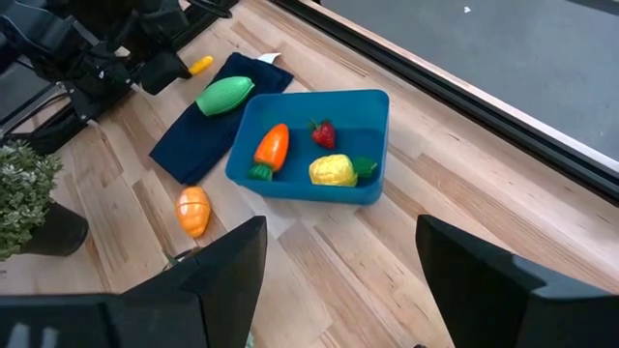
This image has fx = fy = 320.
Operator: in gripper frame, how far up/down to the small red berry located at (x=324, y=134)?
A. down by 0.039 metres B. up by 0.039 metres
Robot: A
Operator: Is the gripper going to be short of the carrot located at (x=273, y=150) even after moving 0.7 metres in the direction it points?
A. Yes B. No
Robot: B
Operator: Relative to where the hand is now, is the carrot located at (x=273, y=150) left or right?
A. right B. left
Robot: B
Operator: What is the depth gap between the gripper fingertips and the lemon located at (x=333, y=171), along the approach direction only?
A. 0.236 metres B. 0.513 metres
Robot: A
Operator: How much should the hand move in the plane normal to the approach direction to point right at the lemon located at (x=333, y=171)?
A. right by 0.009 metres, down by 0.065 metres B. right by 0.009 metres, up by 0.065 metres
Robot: A
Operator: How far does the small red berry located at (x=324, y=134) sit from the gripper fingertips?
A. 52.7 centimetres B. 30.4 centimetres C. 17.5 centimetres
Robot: B
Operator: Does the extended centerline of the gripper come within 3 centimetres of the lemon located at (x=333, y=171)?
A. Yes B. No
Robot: B
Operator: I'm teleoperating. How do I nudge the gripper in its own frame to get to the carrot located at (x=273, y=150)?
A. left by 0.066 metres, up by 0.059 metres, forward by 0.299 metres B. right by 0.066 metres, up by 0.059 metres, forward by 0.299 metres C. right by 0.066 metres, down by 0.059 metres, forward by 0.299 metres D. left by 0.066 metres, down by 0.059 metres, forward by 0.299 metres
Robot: D
